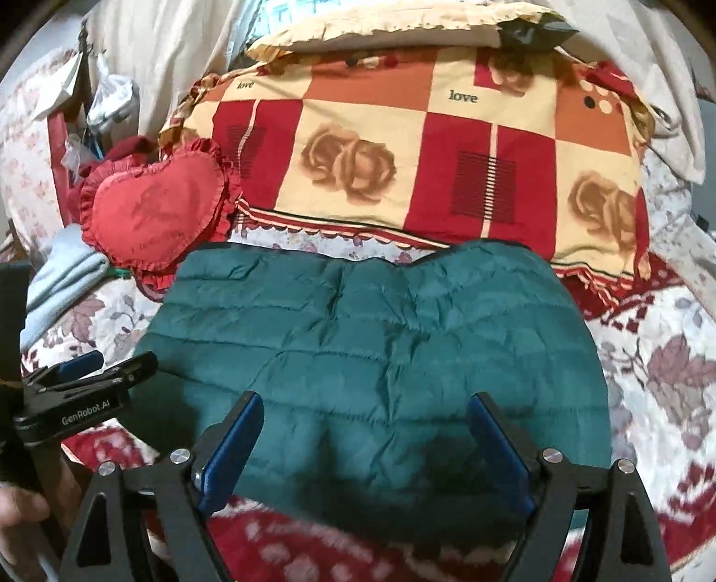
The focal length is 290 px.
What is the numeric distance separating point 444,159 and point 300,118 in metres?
0.314

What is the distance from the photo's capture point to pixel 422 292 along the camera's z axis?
264mm

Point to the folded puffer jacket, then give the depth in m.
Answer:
(382, 342), 0.206 m

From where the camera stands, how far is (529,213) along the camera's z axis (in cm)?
44.6

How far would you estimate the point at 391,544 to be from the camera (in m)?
0.146

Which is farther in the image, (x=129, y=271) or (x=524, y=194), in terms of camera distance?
(x=129, y=271)

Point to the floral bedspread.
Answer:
(677, 370)

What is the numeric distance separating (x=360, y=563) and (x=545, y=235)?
538 mm

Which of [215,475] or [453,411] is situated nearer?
[215,475]

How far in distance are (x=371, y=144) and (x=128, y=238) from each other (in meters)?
0.566

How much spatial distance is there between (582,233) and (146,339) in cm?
68.0

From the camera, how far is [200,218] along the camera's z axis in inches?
22.55

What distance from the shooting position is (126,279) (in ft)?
1.667

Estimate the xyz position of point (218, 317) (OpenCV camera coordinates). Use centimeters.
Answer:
(-12.8, 2.2, 24.4)

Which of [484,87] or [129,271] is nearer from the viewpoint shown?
[484,87]

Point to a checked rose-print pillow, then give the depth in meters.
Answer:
[429,159], 0.494 meters

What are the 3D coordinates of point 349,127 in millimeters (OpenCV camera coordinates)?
(-19, -335, 522)

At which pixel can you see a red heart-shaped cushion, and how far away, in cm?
(158,211), 52.7 cm

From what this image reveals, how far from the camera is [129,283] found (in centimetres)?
50.8

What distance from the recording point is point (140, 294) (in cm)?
51.6

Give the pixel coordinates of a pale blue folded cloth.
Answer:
[64,272]

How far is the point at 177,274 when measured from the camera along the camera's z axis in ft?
1.057
